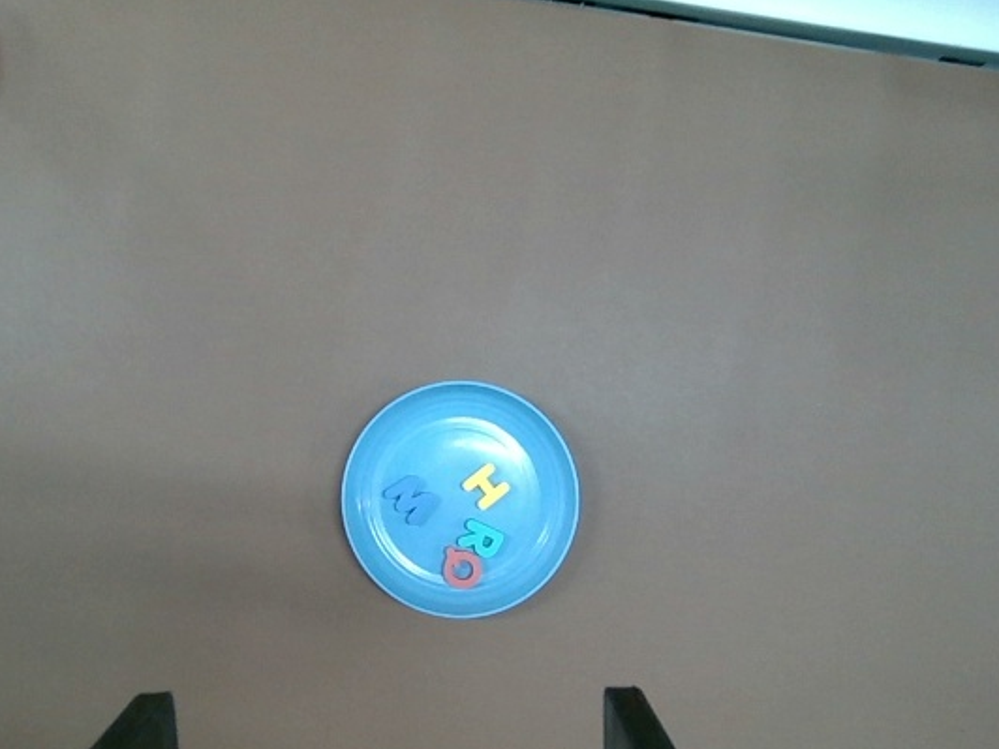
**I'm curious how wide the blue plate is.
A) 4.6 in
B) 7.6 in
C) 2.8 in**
B

